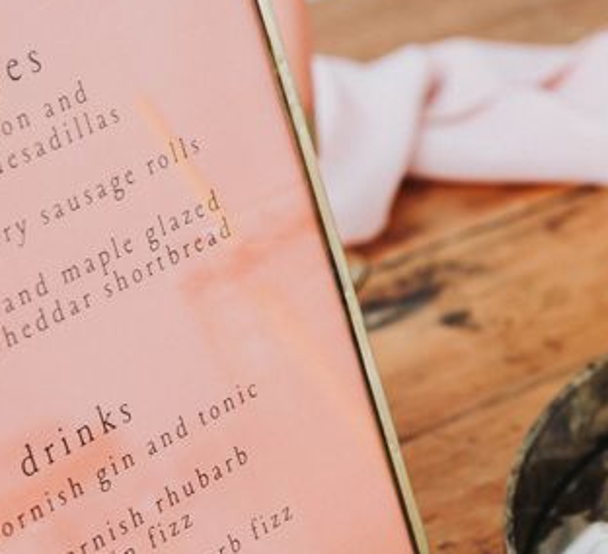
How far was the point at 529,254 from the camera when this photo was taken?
1050mm

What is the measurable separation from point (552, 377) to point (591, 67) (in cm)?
34

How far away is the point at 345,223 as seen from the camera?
3.51 ft

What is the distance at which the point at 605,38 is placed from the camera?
1.20 m

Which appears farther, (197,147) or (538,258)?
(538,258)

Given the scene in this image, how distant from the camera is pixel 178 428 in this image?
0.60 metres

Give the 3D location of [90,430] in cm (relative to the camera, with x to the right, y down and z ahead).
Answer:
(-7, 5, 58)

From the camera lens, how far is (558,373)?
36.0 inches

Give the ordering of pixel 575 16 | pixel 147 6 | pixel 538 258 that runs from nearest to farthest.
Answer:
pixel 147 6, pixel 538 258, pixel 575 16

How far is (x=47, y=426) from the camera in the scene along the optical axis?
0.57m

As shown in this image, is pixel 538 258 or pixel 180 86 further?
pixel 538 258

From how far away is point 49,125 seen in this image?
22.6 inches

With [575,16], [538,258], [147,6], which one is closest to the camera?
[147,6]

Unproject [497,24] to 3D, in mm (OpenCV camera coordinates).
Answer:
(150, -195, 1344)

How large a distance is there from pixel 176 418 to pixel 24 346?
63 millimetres

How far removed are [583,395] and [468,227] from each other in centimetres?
30

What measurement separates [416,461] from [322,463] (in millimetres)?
224

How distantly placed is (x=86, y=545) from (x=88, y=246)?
0.32ft

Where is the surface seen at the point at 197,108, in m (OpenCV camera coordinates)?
(-0.04, -0.06, 0.61)

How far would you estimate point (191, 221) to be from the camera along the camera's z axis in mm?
608

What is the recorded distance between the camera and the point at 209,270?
0.61 meters

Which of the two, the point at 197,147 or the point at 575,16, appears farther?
the point at 575,16

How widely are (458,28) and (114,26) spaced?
0.78 m
